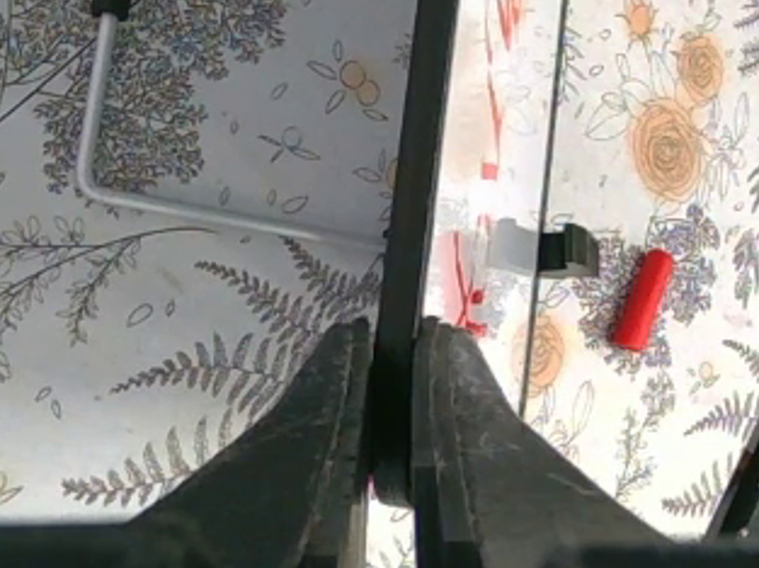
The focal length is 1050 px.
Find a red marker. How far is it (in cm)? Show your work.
Pixel: (653, 270)
Endpoints: (627, 347), (660, 251)
Size in the image = sqrt((660 - 627)^2 + (347 - 251)^2) = 102 px
True size ≈ 4.0 cm
Distance = focal length * true size / size in the image = 1050 * 4.0 / 102 = 41.2 cm
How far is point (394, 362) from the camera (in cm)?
12.5
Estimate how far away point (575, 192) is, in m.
0.392
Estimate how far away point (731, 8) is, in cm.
44.9
